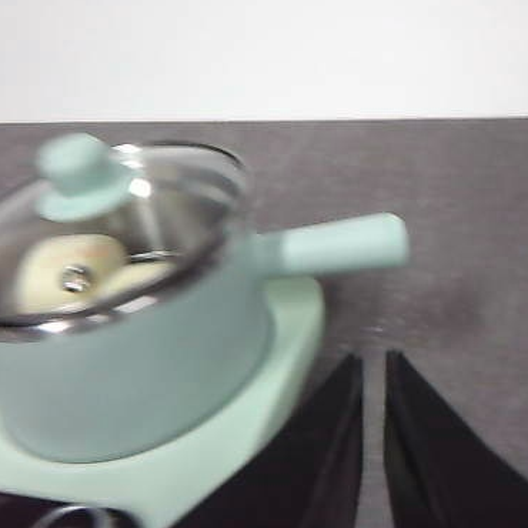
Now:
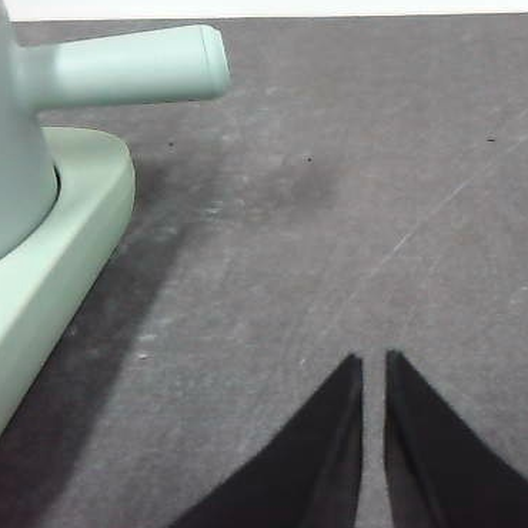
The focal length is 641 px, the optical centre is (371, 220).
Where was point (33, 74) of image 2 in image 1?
[267, 256]
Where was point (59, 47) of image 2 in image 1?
[286, 234]
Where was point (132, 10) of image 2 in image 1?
[303, 113]
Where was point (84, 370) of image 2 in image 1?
hidden
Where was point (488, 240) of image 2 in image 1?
out of view
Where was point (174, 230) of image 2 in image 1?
[348, 347]
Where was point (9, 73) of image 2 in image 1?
[253, 260]
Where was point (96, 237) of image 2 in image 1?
[301, 370]
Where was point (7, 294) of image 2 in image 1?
[248, 426]
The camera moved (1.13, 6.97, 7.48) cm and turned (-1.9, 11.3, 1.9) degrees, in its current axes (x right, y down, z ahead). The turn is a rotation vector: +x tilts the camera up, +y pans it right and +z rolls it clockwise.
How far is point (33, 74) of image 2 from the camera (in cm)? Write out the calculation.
Same point in image 1: (267, 256)
Lens distortion: small
Without the rotation = (267, 256) rotated by (1.9, -11.3, -1.9) degrees = (132, 242)
Disparity in y = 242 - 74 = 168 px
Pixels from centre = 242 - 220 = 22 px
Depth = (focal length * move down - pixels from centre * move ahead) / disparity = (641 * 6.97 - 22 * 7.48) / 168 = (4467.77 - 164.56) / 168 = 4303.21 / 168 = 25.6 cm
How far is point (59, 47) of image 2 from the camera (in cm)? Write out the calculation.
Same point in image 1: (286, 234)
Lens distortion: small
Without the rotation = (286, 234) rotated by (1.9, -11.3, -1.9) degrees = (152, 218)
Disparity in y = 218 - 47 = 171 px
Pixels from centre = 218 - 220 = -2 px
Depth = (focal length * move down - pixels from centre * move ahead) / disparity = (641 * 6.97 - (-2) * 7.48) / 171 = (4467.77 - (-14.96)) / 171 = 4482.73 / 171 = 26.2 cm
